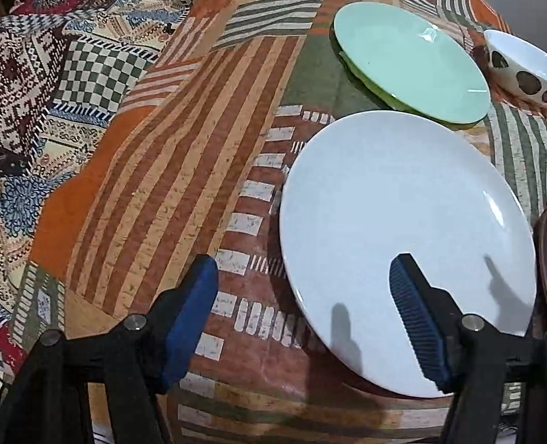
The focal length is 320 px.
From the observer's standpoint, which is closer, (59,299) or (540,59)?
(59,299)

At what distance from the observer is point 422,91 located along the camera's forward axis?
25.2cm

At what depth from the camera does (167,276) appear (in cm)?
17.9

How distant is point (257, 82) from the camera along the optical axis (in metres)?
0.250

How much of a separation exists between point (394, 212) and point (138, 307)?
0.551 ft

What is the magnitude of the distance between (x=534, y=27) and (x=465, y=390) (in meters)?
2.275

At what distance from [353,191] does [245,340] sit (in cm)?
10.7

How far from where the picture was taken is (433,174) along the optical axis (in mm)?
206

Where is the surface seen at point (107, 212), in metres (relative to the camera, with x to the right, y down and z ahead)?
(-0.122, -0.003, 0.209)

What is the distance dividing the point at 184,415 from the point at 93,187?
0.187 m

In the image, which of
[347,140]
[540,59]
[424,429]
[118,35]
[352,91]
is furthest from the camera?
[118,35]

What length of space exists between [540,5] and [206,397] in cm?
225.8

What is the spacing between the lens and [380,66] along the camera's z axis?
25.6cm

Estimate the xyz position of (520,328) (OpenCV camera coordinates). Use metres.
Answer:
(0.159, 0.078, 0.155)

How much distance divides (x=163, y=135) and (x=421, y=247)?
0.208 m

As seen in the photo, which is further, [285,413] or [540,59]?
[540,59]

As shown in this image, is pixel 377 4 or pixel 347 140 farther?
pixel 377 4

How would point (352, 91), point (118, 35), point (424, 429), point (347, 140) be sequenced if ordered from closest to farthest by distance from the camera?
point (424, 429) → point (347, 140) → point (352, 91) → point (118, 35)

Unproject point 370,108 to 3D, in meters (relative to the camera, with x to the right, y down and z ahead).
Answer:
(0.076, -0.088, 0.229)

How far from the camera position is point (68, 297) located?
7.81 inches

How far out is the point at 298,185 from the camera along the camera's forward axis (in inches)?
6.80

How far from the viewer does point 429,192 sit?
0.201 meters

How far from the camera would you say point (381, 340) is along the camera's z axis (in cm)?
14.9
